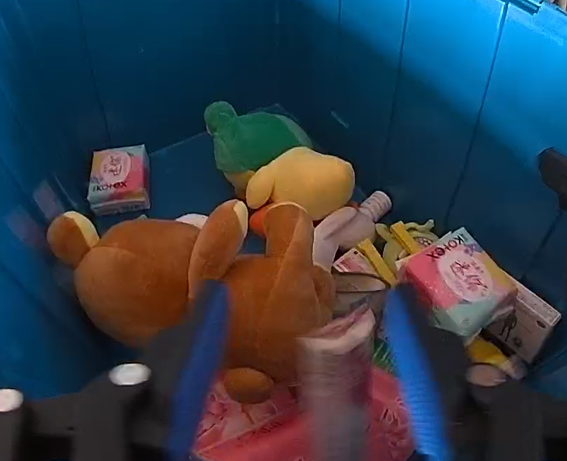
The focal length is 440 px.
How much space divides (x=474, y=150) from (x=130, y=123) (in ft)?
1.349

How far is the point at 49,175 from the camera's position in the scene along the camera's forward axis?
1.171 ft

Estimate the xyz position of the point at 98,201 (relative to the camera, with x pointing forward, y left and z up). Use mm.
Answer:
(477, 218, 30)

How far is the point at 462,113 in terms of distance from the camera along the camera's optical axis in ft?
1.072

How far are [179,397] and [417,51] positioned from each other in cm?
34.7

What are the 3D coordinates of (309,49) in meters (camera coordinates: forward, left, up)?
(0.481, -0.030, 0.213)

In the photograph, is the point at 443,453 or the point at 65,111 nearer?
the point at 443,453

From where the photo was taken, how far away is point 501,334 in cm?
35.1

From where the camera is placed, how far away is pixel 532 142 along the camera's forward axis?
0.278 m

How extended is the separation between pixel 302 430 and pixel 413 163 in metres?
0.278

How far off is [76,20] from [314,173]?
0.315m

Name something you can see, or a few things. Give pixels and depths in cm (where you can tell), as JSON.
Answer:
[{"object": "green-and-yellow plush duck", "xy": [284, 163], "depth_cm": 42.3}, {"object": "blue bin", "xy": [446, 71], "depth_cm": 32.1}, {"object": "pink-and-white medicine box", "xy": [337, 382]}, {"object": "brown plush bear", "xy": [192, 276]}]

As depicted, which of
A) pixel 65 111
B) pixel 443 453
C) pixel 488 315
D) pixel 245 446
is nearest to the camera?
pixel 443 453

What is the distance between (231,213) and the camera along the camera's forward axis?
0.245 metres

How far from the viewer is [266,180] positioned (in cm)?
42.3

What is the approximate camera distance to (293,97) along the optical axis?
56.5cm

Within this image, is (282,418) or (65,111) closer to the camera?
(282,418)

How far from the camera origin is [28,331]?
0.182 meters
